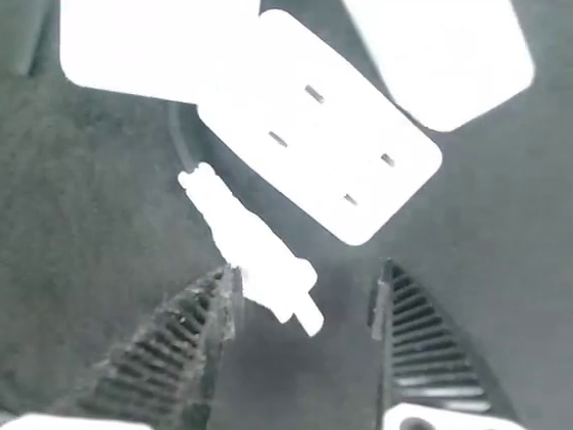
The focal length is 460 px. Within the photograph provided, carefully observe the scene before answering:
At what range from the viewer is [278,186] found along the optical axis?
0.428 feet

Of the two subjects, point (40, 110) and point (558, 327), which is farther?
point (558, 327)

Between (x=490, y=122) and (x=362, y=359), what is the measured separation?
0.090m

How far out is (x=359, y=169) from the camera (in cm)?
13.2

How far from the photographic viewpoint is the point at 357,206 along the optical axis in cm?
13.7

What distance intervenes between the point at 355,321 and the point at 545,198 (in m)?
0.072

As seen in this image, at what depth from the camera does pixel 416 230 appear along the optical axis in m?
0.146

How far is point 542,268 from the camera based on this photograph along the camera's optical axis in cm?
16.0

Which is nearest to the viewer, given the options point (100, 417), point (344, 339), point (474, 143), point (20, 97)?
point (100, 417)

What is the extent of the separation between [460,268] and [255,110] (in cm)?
8.6

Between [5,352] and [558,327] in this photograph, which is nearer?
[5,352]

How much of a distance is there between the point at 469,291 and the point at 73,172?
0.130 meters

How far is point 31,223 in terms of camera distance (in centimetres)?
12.5

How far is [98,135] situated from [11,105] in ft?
0.068

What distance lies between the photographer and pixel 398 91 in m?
0.124

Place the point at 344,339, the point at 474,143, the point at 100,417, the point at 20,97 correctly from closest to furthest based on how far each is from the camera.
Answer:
1. the point at 100,417
2. the point at 20,97
3. the point at 474,143
4. the point at 344,339

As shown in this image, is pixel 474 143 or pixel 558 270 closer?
pixel 474 143

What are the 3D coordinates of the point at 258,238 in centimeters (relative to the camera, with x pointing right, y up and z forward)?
(-0.8, -0.7, 13.4)

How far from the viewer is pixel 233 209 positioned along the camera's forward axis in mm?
131

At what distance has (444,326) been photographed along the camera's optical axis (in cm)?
10.1

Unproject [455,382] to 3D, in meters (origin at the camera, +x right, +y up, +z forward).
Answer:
(0.031, -0.031, 0.088)

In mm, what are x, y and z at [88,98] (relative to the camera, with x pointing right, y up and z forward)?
(-49, 29, 114)

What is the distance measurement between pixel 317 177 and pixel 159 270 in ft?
0.178
